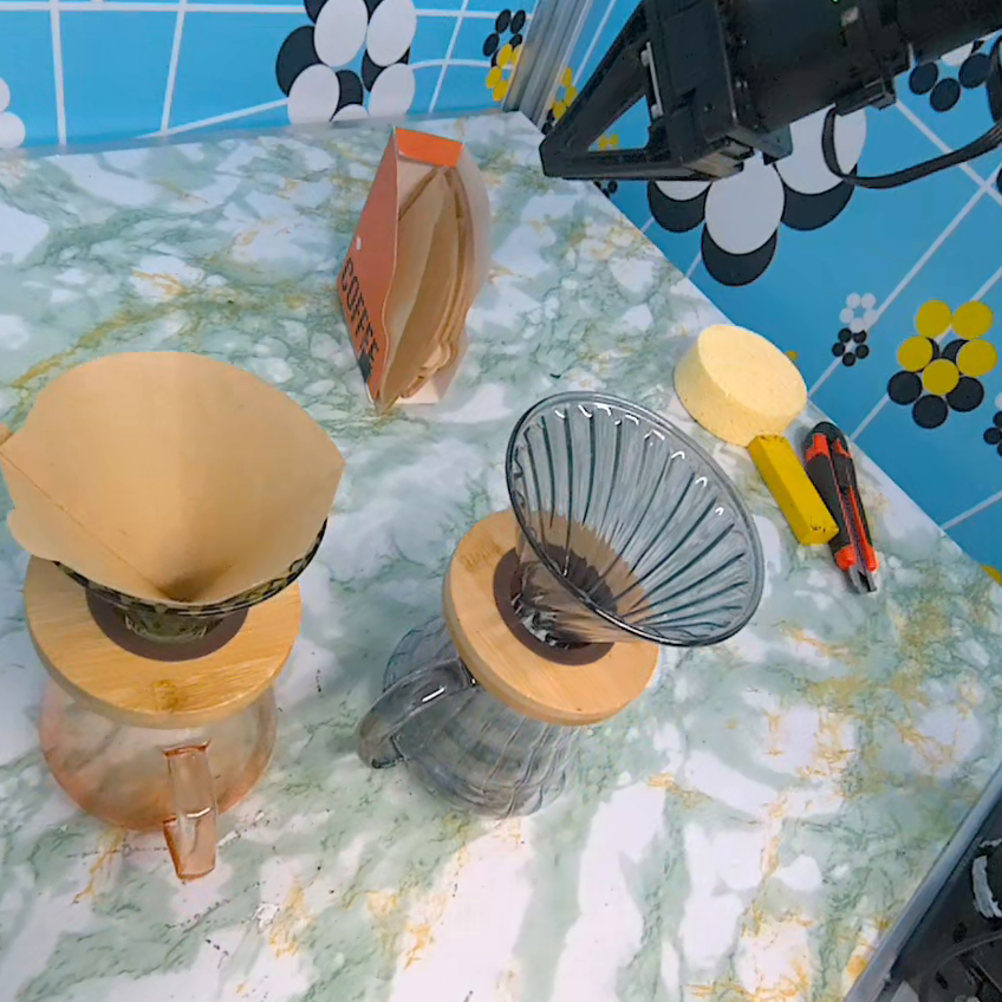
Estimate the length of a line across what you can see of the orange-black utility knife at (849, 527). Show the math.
Physical span ≈ 14.3 cm
Edge pixels: (817, 424), (869, 590)
Span in pixels = √((869 - 817)² + (590 - 424)²) = 174 px
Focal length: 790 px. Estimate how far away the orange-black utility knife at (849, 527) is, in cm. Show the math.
Distance = focal length × physical span / span in pixels = 790 × 14.3 / 174 = 64.9 cm
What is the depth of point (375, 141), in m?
0.713
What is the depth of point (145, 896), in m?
0.339
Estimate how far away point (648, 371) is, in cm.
65.9
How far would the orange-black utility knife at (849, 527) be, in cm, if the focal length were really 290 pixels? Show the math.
Distance = focal length × physical span / span in pixels = 290 × 14.3 / 174 = 23.8 cm
